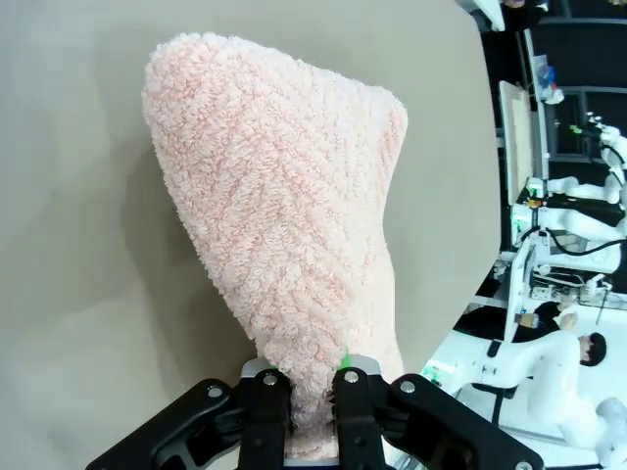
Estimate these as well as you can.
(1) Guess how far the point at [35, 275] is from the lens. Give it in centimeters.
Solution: 13.0 centimetres
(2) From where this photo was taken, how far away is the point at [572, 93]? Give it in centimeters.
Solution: 294.8 centimetres
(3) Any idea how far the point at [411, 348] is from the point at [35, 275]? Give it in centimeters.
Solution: 43.2 centimetres
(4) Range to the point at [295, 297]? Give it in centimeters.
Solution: 11.3 centimetres
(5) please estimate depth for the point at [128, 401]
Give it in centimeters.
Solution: 16.9 centimetres
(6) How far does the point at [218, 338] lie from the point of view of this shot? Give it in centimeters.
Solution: 21.7 centimetres
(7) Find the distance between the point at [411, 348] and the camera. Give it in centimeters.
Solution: 44.8 centimetres
